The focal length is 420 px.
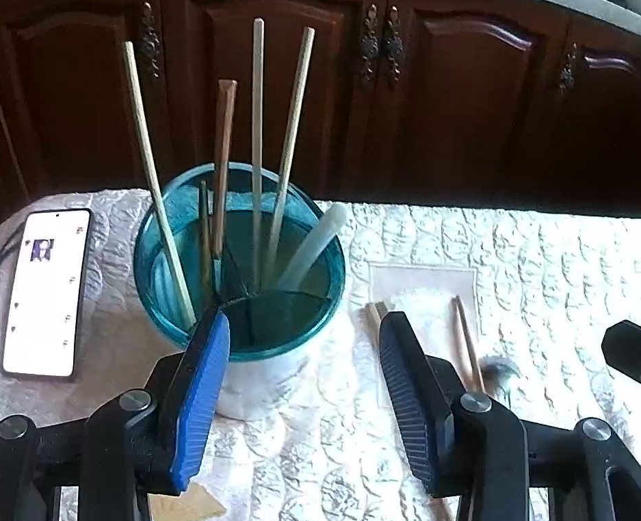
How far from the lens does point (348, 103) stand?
2.531ft

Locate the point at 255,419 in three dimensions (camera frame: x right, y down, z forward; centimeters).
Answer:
(-4.5, 11.4, 28.5)

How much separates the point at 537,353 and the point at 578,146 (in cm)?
76.5

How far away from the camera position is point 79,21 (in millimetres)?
585

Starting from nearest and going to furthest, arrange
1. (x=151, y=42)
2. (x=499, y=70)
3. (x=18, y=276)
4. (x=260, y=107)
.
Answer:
(x=260, y=107)
(x=18, y=276)
(x=151, y=42)
(x=499, y=70)

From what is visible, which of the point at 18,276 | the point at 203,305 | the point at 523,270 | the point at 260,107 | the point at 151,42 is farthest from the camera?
the point at 151,42

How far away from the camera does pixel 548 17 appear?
0.644 meters

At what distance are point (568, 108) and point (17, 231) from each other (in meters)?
1.023

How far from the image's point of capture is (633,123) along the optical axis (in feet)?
2.691

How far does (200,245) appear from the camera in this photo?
0.265 m

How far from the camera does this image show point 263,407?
0.878 ft

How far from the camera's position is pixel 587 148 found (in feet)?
2.847

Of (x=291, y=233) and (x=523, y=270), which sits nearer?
(x=291, y=233)

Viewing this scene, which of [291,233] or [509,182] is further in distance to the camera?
[509,182]

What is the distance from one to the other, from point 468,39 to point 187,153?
0.606 meters

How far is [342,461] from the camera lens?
0.271 meters

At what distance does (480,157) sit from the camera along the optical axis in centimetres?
87.9

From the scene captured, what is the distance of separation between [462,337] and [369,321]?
0.275 ft

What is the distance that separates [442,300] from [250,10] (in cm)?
57.8

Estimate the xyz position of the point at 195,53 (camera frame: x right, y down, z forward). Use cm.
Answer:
(-22.3, -36.8, 66.9)

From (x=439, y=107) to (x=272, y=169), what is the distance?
369 mm

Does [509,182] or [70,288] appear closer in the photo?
[70,288]

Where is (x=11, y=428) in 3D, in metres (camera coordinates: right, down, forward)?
(-0.062, 0.036, 0.064)
